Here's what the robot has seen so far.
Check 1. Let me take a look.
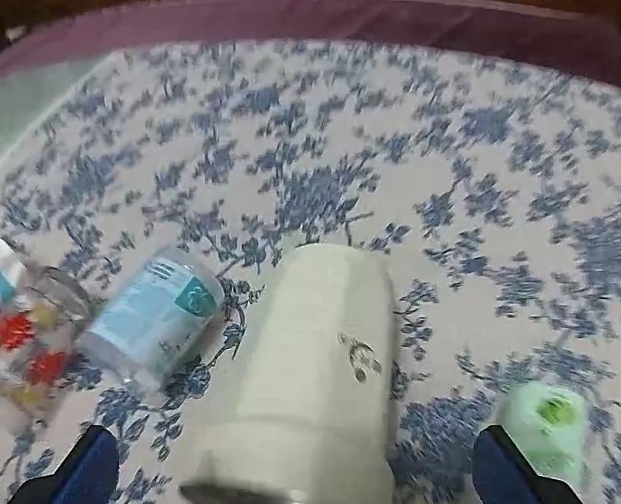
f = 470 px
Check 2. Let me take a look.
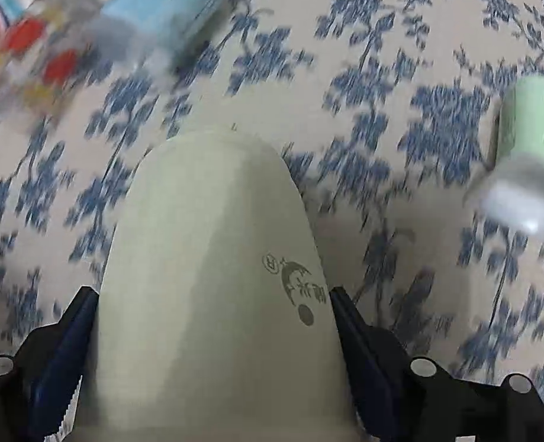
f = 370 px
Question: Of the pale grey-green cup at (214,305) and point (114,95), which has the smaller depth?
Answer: The pale grey-green cup at (214,305)

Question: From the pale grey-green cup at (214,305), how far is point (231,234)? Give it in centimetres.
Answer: 2.3cm

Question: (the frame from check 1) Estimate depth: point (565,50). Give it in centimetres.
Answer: 76.3cm

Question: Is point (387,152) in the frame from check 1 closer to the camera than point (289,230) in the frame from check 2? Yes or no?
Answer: No

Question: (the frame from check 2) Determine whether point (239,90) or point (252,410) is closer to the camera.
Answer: Point (252,410)

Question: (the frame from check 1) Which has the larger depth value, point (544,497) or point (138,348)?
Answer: Point (138,348)

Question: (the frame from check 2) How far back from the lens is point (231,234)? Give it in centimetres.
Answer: 10.2cm

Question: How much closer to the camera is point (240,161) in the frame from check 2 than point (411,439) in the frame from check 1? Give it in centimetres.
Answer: 10.9cm

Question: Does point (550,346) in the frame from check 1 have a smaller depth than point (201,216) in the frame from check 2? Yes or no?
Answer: No

